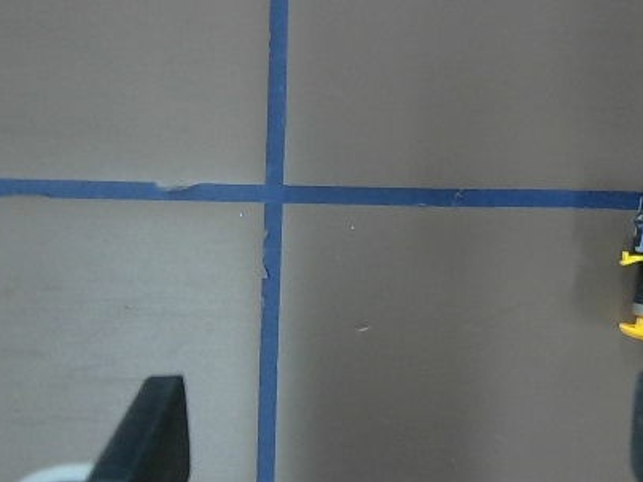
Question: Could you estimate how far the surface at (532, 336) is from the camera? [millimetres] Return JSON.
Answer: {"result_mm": 402}

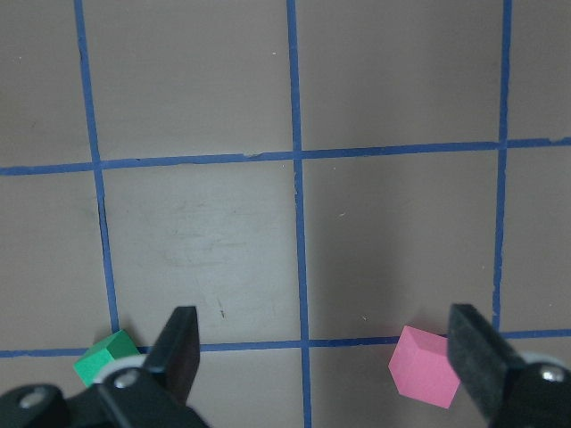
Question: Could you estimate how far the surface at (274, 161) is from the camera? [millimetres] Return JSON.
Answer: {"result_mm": 485}

